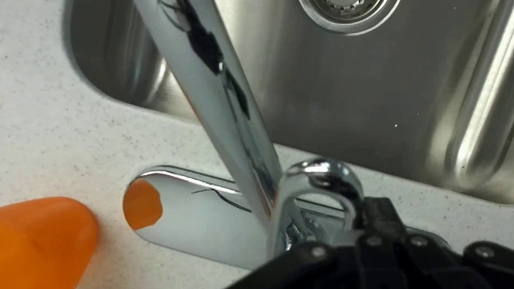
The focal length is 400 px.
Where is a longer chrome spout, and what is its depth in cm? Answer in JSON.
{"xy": [174, 1], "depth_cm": 13.4}
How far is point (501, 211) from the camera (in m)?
0.307
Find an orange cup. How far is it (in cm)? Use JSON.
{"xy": [22, 257], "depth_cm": 26.3}
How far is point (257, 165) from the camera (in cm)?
19.6
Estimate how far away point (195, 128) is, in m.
0.280
